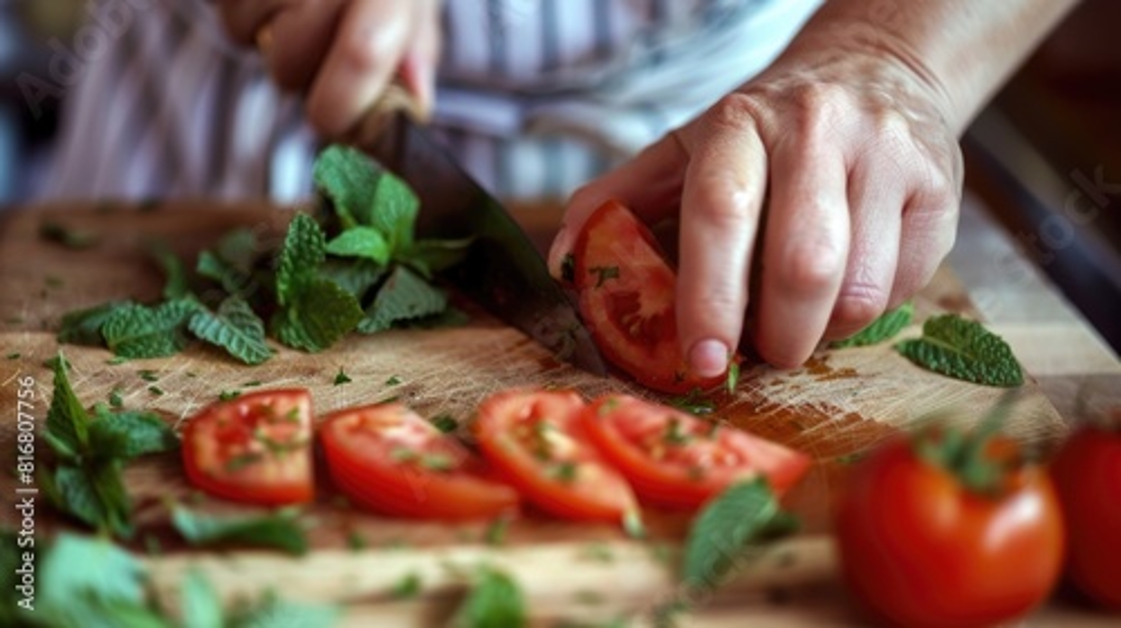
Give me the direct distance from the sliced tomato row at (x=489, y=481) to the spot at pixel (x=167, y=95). 39.4 cm
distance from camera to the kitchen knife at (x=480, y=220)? 78.3 cm
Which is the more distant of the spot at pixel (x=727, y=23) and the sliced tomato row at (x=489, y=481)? the spot at pixel (x=727, y=23)
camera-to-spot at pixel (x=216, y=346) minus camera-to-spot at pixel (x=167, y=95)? -22.9 cm
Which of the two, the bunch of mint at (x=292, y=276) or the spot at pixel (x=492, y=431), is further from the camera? the bunch of mint at (x=292, y=276)
